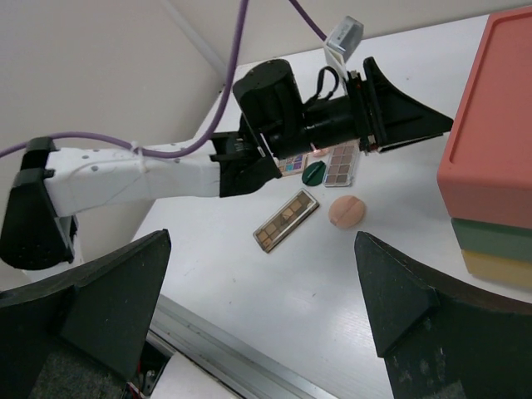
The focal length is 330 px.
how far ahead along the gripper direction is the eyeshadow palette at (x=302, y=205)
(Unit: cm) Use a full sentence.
Only counting the approach direction, the eyeshadow palette at (x=302, y=205) is forward of the fingertip plane by 28.7 cm.
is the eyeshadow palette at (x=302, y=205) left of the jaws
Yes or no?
no
